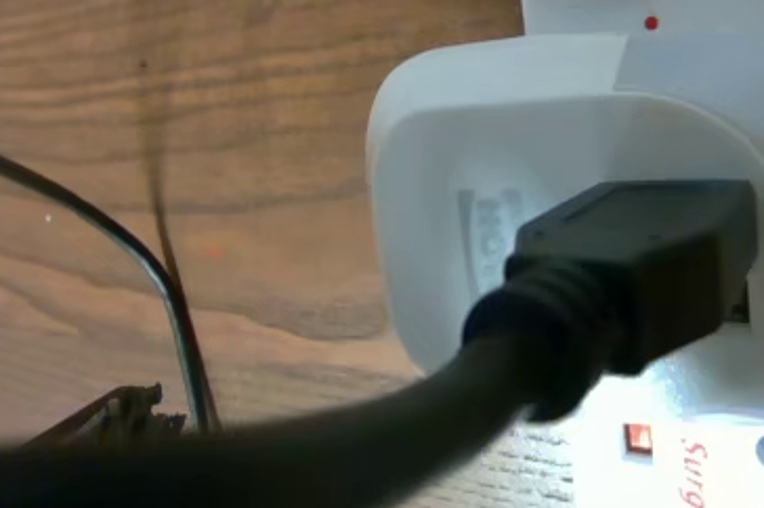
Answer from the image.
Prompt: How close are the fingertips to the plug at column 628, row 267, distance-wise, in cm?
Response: Approximately 6cm

